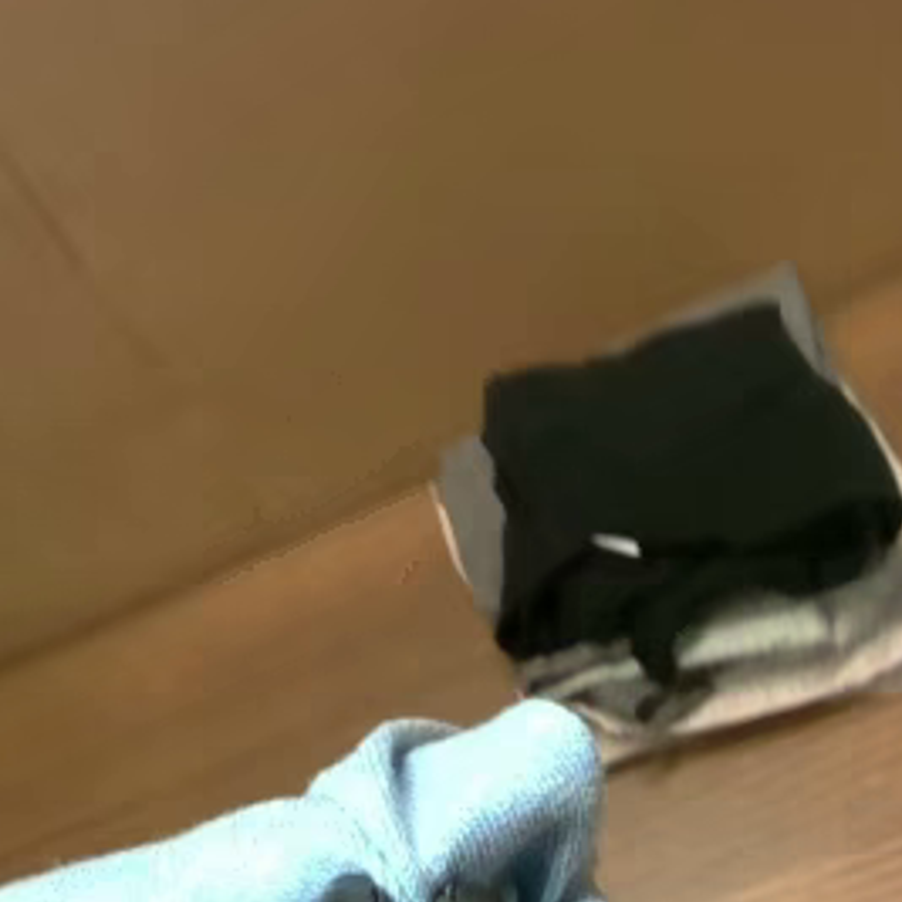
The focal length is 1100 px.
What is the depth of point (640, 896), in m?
0.61
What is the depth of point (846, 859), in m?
0.58
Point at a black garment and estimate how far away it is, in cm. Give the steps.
Pixel: (684, 444)
Edges: (505, 550), (879, 447)
Span in the image = sqrt((879 - 505)**2 + (550 - 447)**2) = 388 px
Actual span ~ 20.7 cm
Distance from the camera = focal length * actual span / span in the image = 1100 * 20.7 / 388 = 58.7 cm
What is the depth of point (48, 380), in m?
0.70
